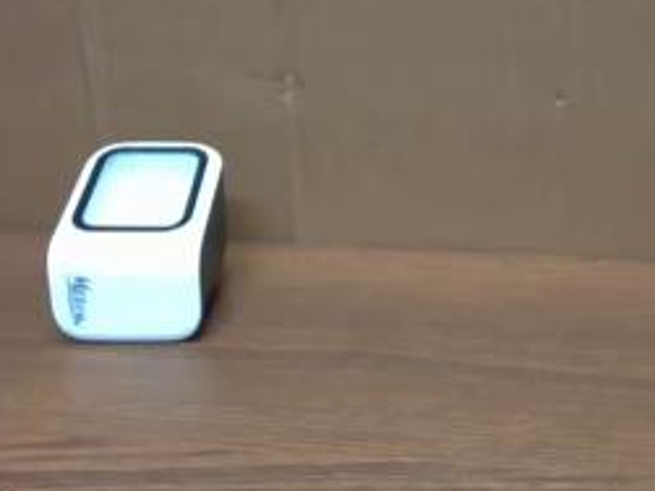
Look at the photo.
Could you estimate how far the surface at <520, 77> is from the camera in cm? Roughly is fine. 57 cm
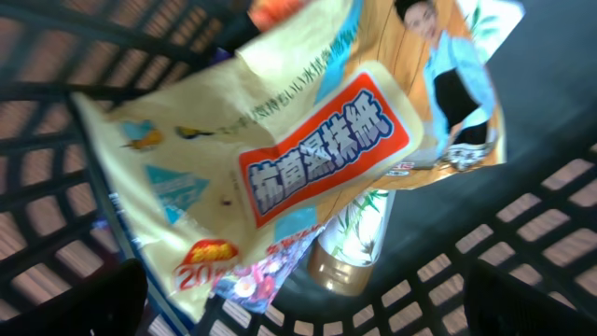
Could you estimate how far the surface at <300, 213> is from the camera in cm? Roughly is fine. 14 cm
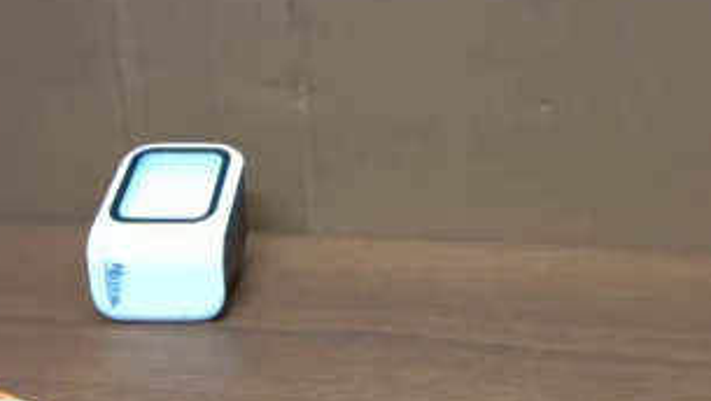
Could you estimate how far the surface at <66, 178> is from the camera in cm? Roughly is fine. 69 cm
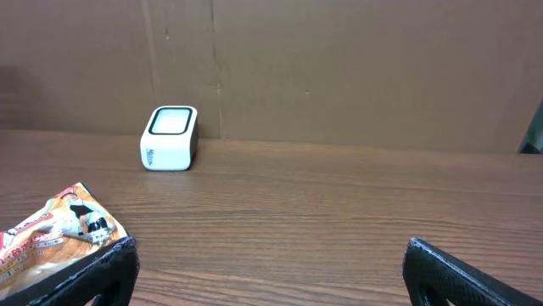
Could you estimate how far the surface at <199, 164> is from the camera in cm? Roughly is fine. 54 cm
